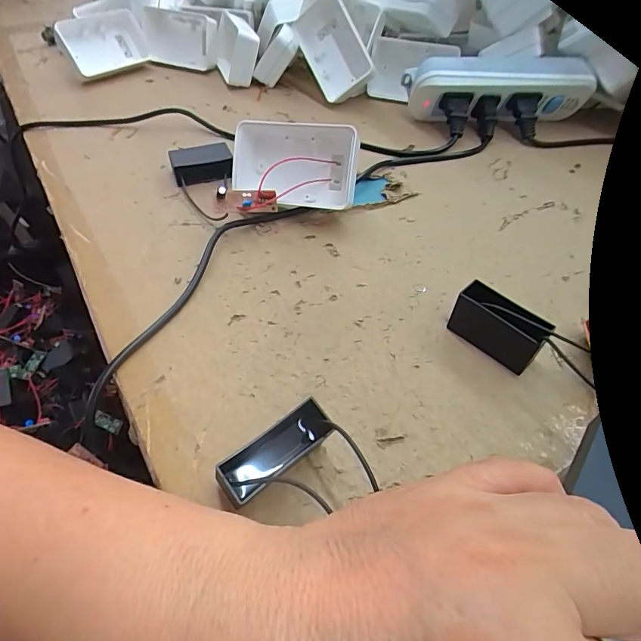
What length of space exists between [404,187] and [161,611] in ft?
1.08

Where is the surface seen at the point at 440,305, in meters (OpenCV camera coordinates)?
(0.075, -0.009, 0.269)

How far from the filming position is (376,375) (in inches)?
9.22

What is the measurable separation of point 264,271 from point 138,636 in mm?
213

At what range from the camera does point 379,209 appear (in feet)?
1.10

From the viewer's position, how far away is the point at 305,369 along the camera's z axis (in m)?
0.23

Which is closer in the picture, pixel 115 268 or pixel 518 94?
pixel 115 268

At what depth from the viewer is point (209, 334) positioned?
0.25 metres

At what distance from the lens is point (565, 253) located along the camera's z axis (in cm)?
30.4

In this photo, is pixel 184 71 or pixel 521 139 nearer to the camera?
pixel 521 139

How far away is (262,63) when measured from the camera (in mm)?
477

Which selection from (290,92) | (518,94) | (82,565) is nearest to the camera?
(82,565)

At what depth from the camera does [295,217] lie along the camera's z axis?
12.78 inches

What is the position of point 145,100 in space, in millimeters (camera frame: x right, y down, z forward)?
(-207, -261, 510)

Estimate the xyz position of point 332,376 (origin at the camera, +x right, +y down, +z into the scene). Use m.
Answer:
(0.006, 0.030, 0.233)

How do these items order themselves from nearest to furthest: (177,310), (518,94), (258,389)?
(258,389)
(177,310)
(518,94)

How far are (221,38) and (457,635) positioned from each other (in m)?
0.59

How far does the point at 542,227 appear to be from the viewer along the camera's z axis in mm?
329

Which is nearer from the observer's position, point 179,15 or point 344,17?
point 344,17

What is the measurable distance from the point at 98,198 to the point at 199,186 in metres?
0.08

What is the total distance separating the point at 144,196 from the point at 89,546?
287mm

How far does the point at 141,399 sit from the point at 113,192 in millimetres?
213

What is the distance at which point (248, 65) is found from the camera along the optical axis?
509 millimetres
